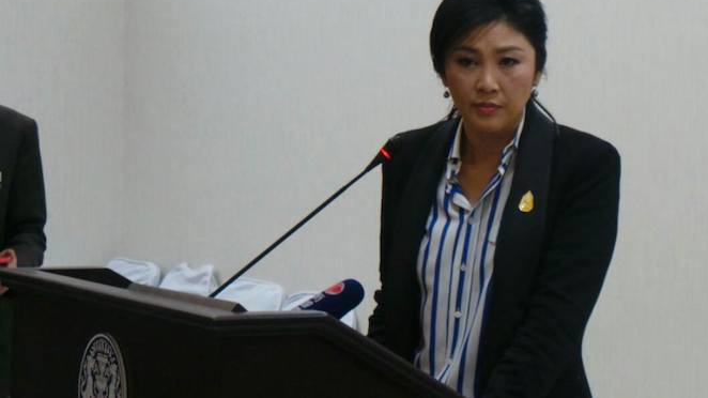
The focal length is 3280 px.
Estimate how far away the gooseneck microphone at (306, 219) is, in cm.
494.4
